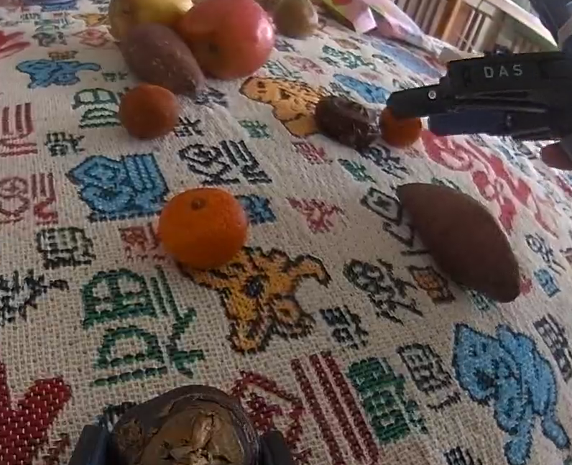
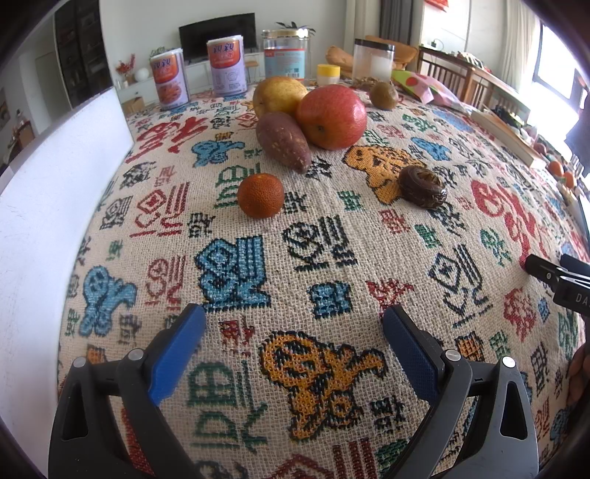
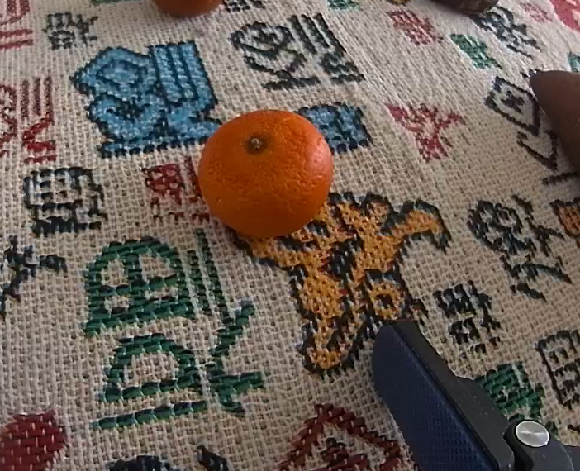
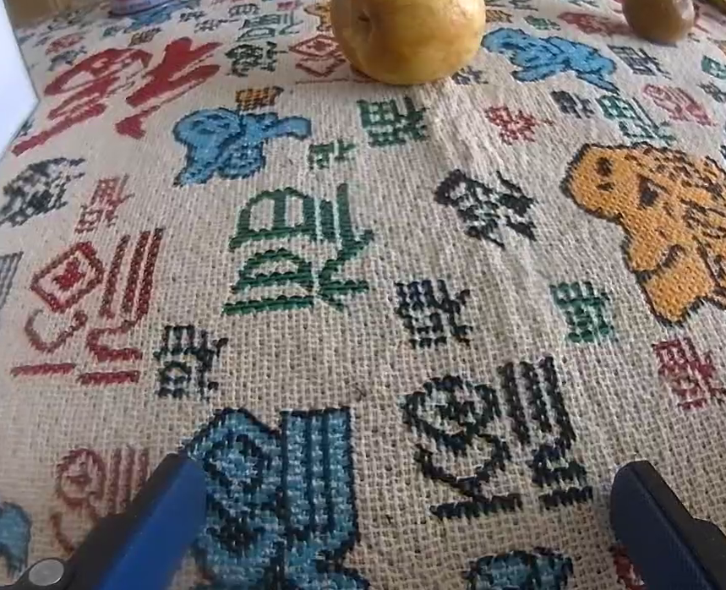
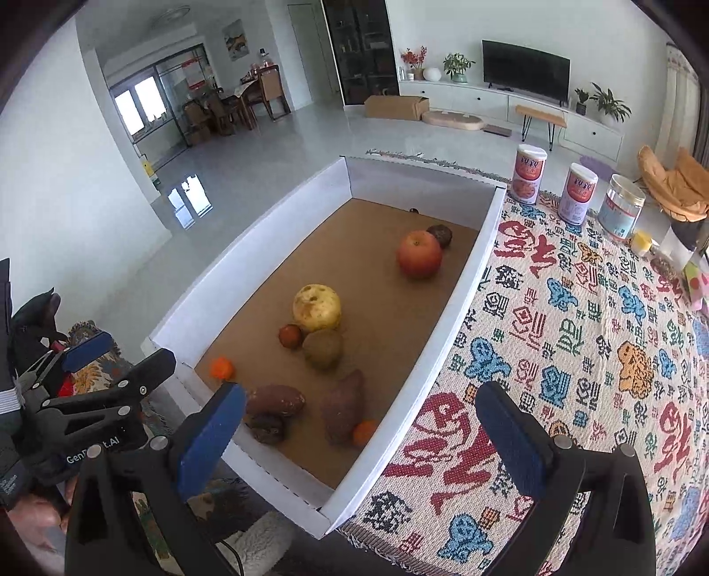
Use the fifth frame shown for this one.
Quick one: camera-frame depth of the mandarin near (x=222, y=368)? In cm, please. 32.1 centimeters
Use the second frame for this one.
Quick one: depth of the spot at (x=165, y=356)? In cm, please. 6.8 centimeters
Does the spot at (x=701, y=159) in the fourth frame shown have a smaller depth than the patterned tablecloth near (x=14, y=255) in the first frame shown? No
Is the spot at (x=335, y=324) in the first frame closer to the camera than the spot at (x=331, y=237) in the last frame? Yes
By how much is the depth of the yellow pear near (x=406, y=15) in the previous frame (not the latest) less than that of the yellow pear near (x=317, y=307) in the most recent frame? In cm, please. 13.2 centimeters
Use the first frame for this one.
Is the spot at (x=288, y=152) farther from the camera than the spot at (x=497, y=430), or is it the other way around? The spot at (x=288, y=152)
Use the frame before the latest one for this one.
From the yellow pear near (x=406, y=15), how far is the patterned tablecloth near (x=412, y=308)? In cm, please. 12.1 centimeters
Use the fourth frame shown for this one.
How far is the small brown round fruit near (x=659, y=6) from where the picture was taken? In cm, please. 25.0 centimeters
